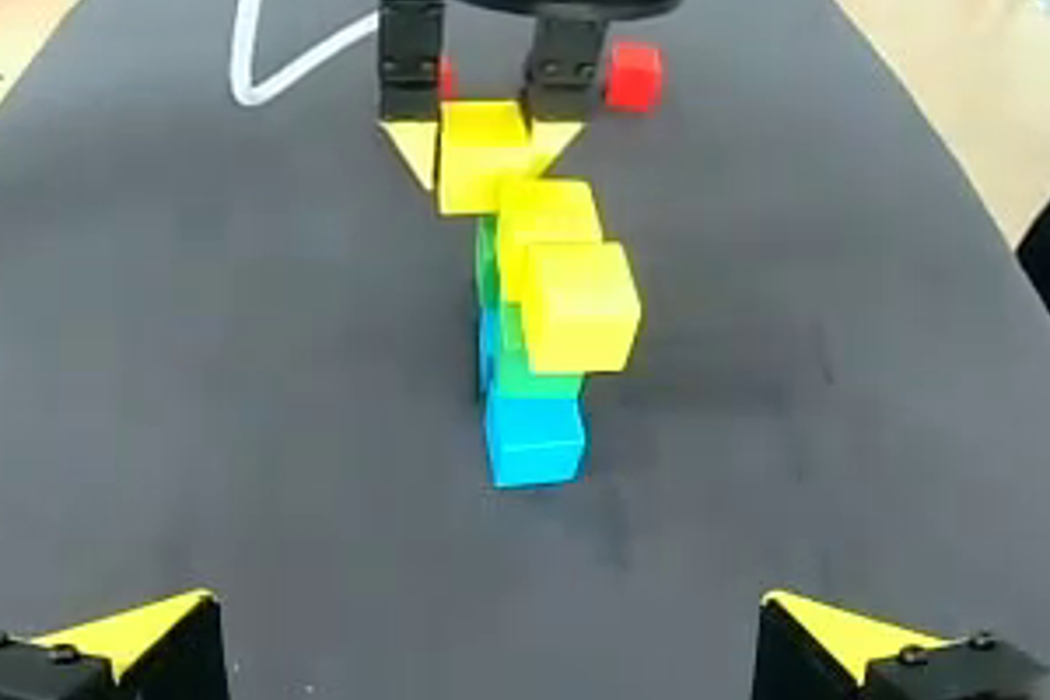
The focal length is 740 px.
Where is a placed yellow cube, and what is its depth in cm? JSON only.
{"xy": [481, 134], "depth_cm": 25.5}
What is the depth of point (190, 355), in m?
0.298
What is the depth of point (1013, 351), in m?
0.339
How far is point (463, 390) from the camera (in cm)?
29.9
